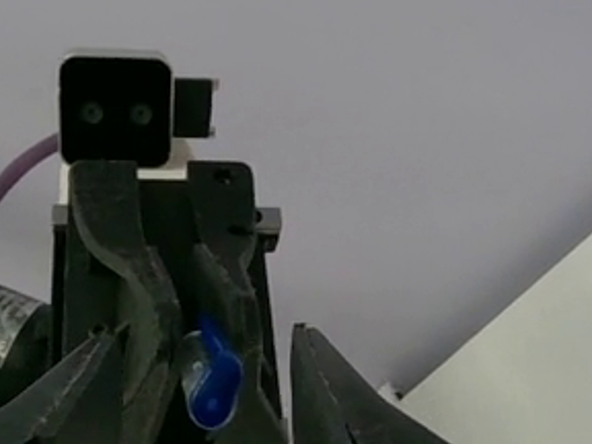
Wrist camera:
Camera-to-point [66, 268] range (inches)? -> 9.6 inches
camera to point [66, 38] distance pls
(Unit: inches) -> 23.7 inches
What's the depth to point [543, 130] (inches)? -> 25.3 inches
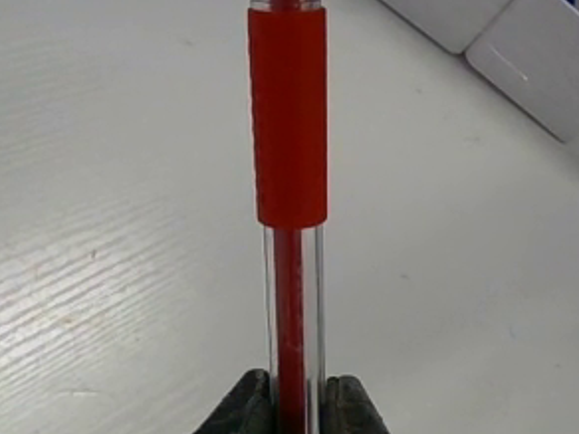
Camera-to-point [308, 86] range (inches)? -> 4.1 inches
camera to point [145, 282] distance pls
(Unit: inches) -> 12.1 inches
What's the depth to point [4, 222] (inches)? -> 11.6 inches
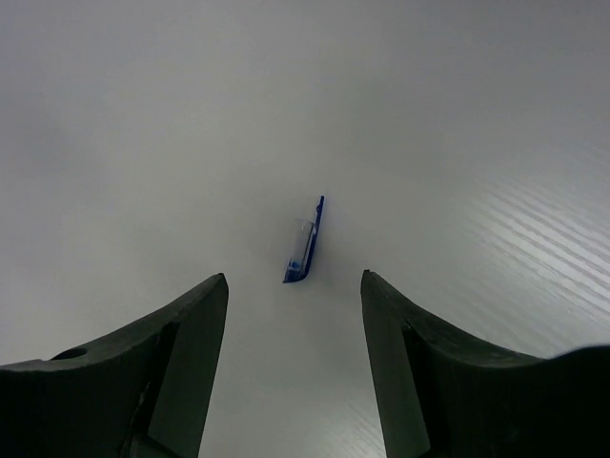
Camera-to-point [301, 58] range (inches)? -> 8.5 inches
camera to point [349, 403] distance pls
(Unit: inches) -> 7.7 inches
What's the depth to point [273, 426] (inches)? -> 8.2 inches
